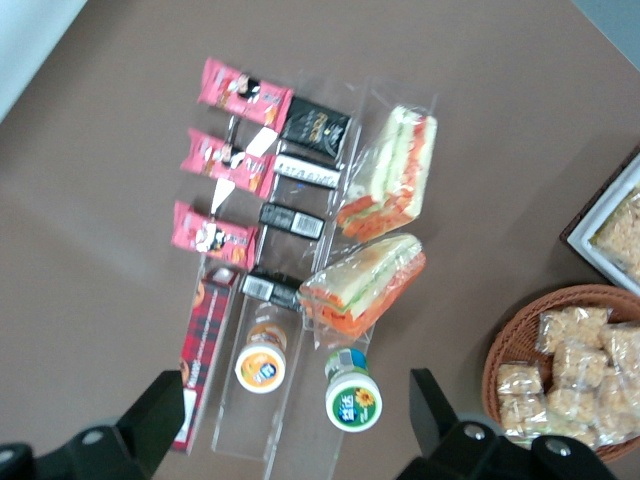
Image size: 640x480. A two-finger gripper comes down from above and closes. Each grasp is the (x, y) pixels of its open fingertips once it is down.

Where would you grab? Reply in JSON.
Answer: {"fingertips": [[315, 396], [386, 384]]}

